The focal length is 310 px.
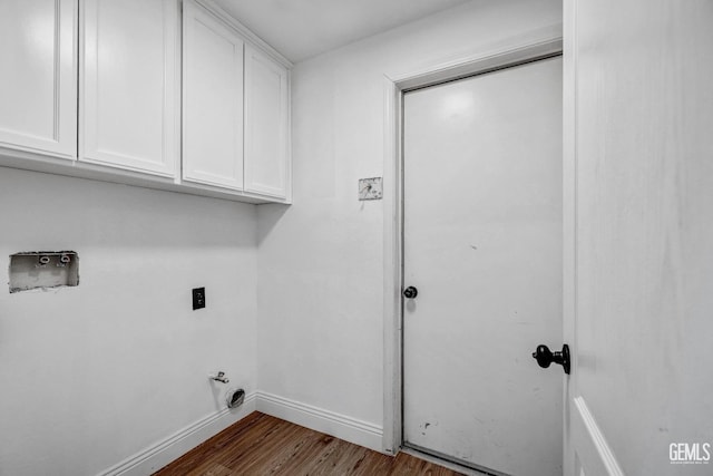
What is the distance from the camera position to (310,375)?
1992mm

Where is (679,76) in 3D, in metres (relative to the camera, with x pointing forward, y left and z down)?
(0.28, -0.30, -0.15)

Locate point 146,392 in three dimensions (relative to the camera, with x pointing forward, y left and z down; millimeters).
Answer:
(1565, 1069, 789)

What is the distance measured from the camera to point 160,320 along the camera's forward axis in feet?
5.35

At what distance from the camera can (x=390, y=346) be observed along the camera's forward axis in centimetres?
172

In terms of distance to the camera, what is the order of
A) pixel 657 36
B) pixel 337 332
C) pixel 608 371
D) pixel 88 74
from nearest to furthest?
pixel 657 36
pixel 608 371
pixel 88 74
pixel 337 332

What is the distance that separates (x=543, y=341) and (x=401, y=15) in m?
1.79

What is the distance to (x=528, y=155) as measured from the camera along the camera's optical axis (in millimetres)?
1466

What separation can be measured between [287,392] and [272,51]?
86.6 inches

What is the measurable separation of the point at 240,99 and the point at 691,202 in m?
1.88

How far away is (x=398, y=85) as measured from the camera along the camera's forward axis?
175 cm

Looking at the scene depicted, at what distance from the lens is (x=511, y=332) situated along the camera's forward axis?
4.90ft

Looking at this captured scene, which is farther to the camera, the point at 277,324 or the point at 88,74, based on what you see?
the point at 277,324

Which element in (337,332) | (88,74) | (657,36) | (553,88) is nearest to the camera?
(657,36)

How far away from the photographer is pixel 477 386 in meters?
1.58

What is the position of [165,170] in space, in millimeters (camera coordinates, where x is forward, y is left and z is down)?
(1361, 846, -301)

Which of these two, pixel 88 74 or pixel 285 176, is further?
pixel 285 176

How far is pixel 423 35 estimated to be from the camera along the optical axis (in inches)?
65.3

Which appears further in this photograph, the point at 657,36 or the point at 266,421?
the point at 266,421

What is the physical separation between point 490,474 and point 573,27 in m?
1.88

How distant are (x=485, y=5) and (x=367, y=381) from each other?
209cm

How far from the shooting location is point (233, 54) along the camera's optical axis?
5.50 feet

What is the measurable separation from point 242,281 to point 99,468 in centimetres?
110
